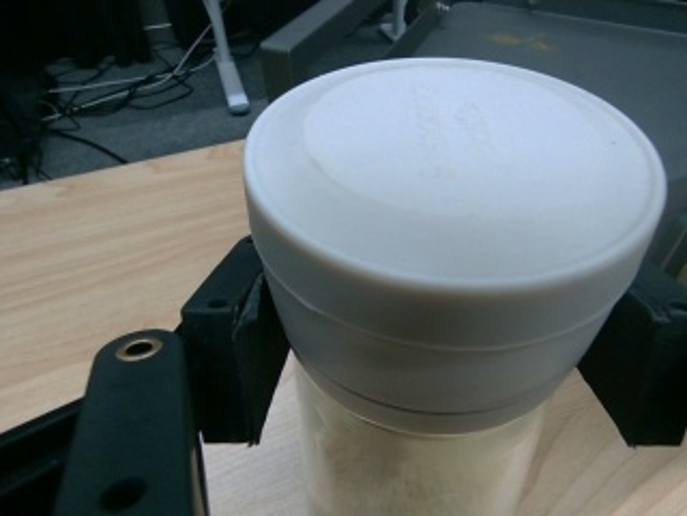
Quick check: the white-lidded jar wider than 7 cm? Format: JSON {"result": false}
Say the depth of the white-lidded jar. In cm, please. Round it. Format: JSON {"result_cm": 7}
